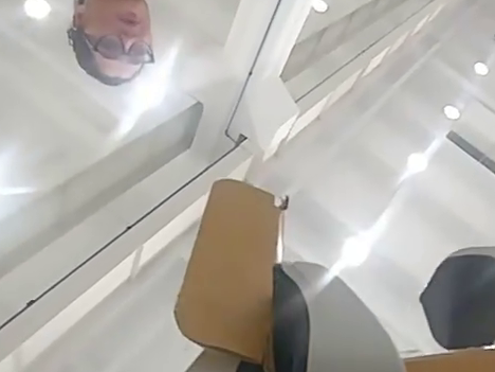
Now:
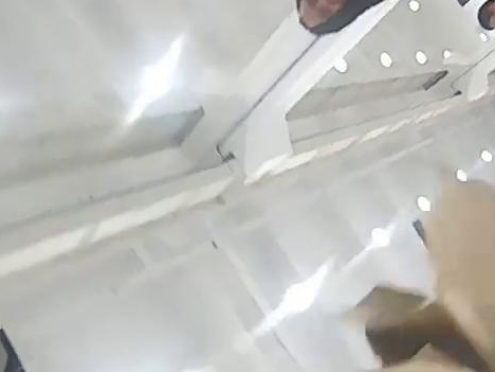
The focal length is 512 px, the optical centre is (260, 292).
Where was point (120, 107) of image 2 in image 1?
[123, 130]
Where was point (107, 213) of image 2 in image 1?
[143, 234]
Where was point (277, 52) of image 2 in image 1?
[250, 18]
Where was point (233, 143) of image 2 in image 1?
[239, 124]
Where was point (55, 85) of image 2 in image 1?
[56, 133]
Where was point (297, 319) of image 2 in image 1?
[360, 271]
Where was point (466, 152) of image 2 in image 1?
[476, 44]
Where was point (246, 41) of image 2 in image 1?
[220, 19]
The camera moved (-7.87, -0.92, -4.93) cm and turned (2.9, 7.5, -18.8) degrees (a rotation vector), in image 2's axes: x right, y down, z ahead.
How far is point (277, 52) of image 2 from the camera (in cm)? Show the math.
Match in image 1: (250, 18)
Lens distortion: small
Without the rotation = (250, 18) rotated by (-2.9, -7.5, 18.8) degrees = (268, 50)
Shift in x = 268 - 277 = -9 px, too small to triangulate
Depth by eye ~ 421.5 cm
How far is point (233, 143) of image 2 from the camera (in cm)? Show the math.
Match in image 1: (239, 124)
Lens distortion: small
Without the rotation = (239, 124) rotated by (-2.9, -7.5, 18.8) degrees = (224, 142)
Shift in x = 224 - 233 = -9 px, too small to triangulate
Depth by eye ~ 488.8 cm
